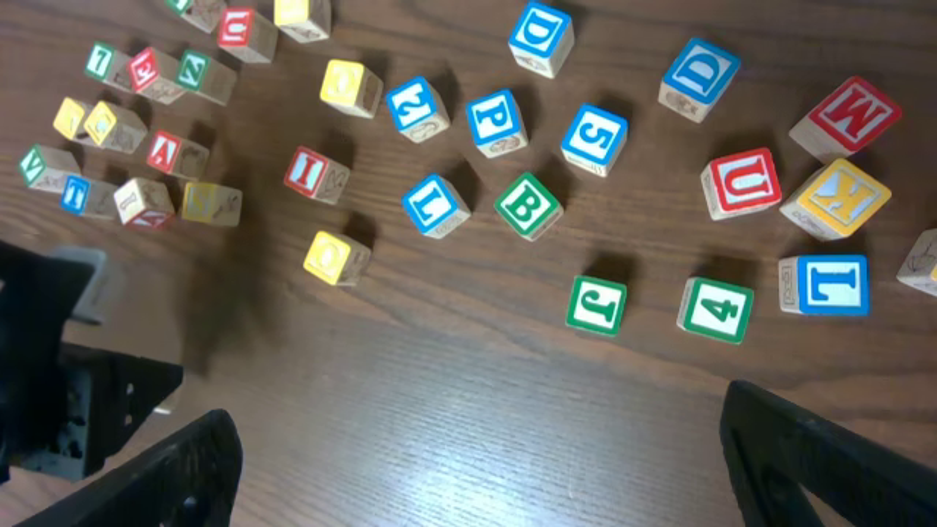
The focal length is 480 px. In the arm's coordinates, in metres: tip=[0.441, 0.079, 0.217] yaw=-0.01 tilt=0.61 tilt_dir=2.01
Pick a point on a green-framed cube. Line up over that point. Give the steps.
Green-framed cube: pixel (600, 294)
Where the gripper would land: (566, 352)
Error right in the image ≈ 0.023 m
Error up in the image ≈ 0.035 m
Image right, in the arm's axes = (cos(yaw), sin(yaw)) = (cos(-0.01), sin(-0.01)) = (1.000, -0.010)
Image up, in the arm's axes = (-sin(yaw), cos(yaw)) = (0.010, 1.000)
Move = error right × image right + error up × image up = 0.023 × (1.000, -0.010) + 0.035 × (0.010, 1.000) = (0.023, 0.035) m
New position = tip + move = (0.441, 0.079) + (0.023, 0.035) = (0.464, 0.114) m
Length of the move = √(0.023² + 0.035²) = 0.042 m
Lined up before moving (within 0.02 m)? 0.042 ≥ 0.02, so no
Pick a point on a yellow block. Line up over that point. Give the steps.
Yellow block: pixel (844, 196)
Where the gripper would land: (566, 352)
Error right in the image ≈ 0.144 m
Error up in the image ≈ 0.084 m
Image right, in the arm's axes = (cos(yaw), sin(yaw)) = (cos(-0.01), sin(-0.01)) = (1.000, -0.010)
Image up, in the arm's axes = (-sin(yaw), cos(yaw)) = (0.010, 1.000)
Move = error right × image right + error up × image up = 0.144 × (1.000, -0.010) + 0.084 × (0.010, 1.000) = (0.145, 0.083) m
New position = tip + move = (0.441, 0.079) + (0.145, 0.083) = (0.586, 0.162) m
Length of the move = √(0.145² + 0.083²) = 0.167 m
Lined up before moving (within 0.02 m)? 0.167 ≥ 0.02, so no
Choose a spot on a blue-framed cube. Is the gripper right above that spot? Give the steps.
Blue-framed cube: pixel (700, 73)
Where the gripper would land: (566, 352)
Error right in the image ≈ 0.080 m
Error up in the image ≈ 0.158 m
Image right, in the arm's axes = (cos(yaw), sin(yaw)) = (cos(-0.01), sin(-0.01)) = (1.000, -0.010)
Image up, in the arm's axes = (-sin(yaw), cos(yaw)) = (0.010, 1.000)
Move = error right × image right + error up × image up = 0.080 × (1.000, -0.010) + 0.158 × (0.010, 1.000) = (0.082, 0.157) m
New position = tip + move = (0.441, 0.079) + (0.082, 0.157) = (0.523, 0.236) m
Length of the move = √(0.082² + 0.157²) = 0.177 m
Lined up (within 0.02 m)? 0.177 ≥ 0.02, so no
